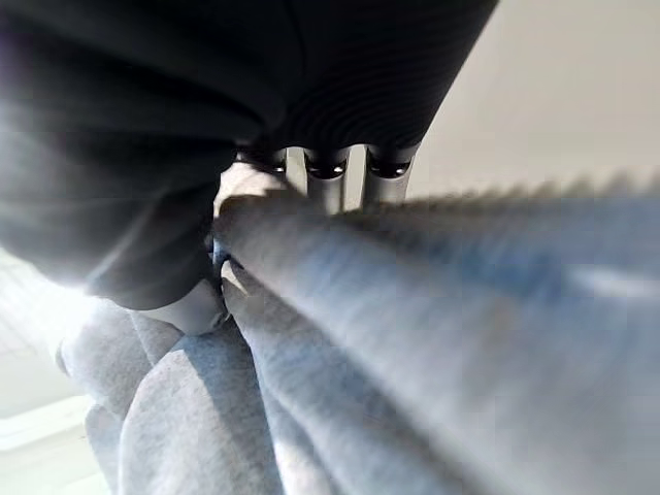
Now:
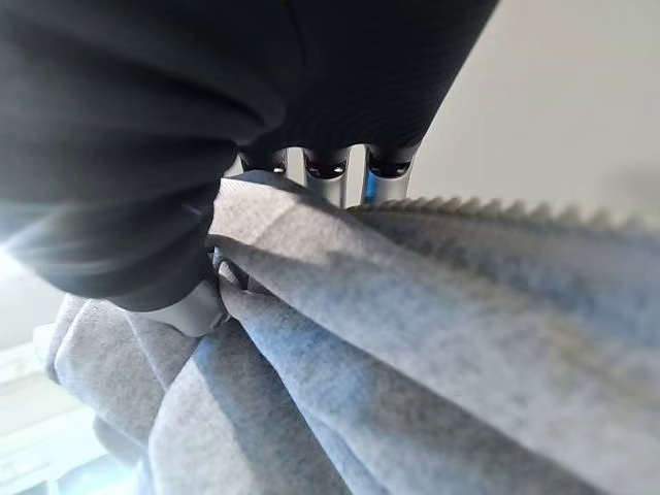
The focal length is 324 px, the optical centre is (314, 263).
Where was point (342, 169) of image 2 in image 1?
on the gripper
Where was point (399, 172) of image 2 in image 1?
on the gripper
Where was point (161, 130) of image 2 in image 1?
on the gripper
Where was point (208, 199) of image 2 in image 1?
on the gripper
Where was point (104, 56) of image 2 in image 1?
on the gripper
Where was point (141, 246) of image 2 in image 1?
on the gripper
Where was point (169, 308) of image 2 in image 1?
on the gripper
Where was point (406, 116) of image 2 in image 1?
on the gripper
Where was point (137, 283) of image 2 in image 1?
on the gripper
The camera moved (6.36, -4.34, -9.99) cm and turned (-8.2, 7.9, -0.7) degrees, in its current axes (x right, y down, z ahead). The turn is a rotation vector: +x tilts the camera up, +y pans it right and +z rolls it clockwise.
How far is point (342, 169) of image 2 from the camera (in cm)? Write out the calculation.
In image 1: it moves with the camera, so can't triangulate
Depth by eye ~ 12.7 cm
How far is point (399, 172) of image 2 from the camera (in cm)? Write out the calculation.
In image 1: it moves with the camera, so can't triangulate
Depth by eye ~ 12.3 cm
